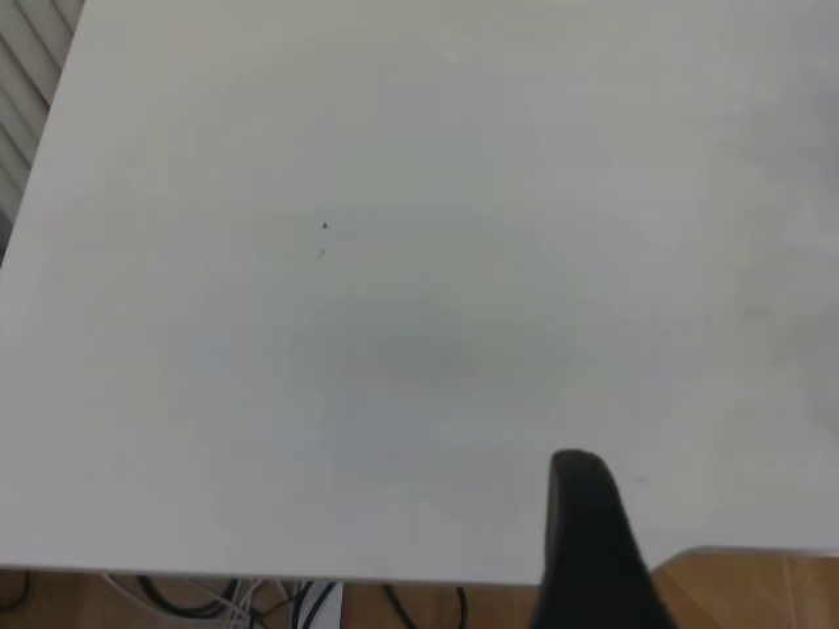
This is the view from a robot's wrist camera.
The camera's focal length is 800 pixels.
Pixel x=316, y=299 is 0.0 cm above the table.
